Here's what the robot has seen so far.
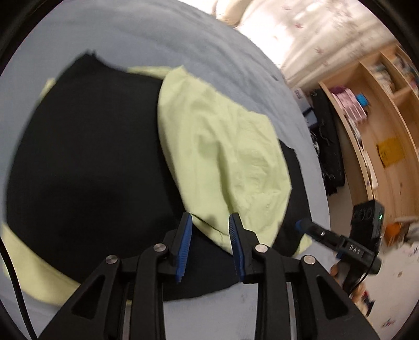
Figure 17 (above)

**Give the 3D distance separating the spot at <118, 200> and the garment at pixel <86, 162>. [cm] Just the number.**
4.5

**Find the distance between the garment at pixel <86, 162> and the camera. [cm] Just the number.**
11.0

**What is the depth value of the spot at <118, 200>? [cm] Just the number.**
12.2

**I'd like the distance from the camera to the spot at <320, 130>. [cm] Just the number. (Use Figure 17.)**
92.7

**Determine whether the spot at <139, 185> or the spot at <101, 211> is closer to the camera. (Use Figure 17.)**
spot at <101, 211>

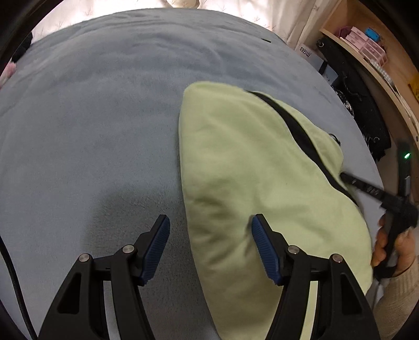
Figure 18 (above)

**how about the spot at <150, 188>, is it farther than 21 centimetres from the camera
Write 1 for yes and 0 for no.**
0

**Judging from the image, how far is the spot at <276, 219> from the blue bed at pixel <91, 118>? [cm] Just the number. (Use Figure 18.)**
21.4

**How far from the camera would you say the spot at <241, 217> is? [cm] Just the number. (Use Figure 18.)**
11.0

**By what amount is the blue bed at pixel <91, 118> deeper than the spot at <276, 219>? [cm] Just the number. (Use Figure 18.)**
2.1

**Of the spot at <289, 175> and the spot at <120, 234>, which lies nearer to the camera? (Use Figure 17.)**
spot at <120, 234>

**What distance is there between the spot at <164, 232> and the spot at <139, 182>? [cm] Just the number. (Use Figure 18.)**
5.6

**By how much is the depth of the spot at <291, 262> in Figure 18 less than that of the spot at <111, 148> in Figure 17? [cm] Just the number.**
6.4

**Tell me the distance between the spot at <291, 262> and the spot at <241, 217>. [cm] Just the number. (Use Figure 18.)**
5.1

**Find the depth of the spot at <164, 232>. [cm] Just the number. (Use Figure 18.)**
9.7

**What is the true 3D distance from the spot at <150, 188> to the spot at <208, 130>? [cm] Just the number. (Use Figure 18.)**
6.9

